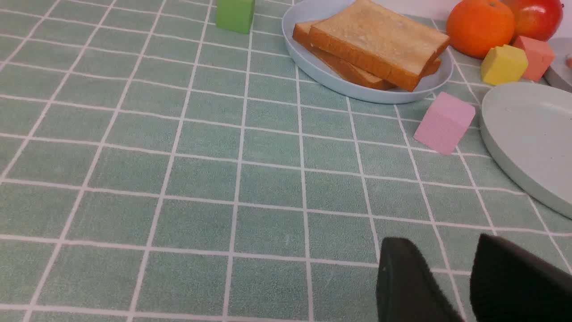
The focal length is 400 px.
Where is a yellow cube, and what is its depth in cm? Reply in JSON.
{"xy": [505, 63], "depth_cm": 43.5}
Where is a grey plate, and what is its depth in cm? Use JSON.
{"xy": [559, 73], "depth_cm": 50.1}
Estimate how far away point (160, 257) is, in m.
0.223
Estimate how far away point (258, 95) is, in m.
0.350
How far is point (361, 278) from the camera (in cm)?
24.0
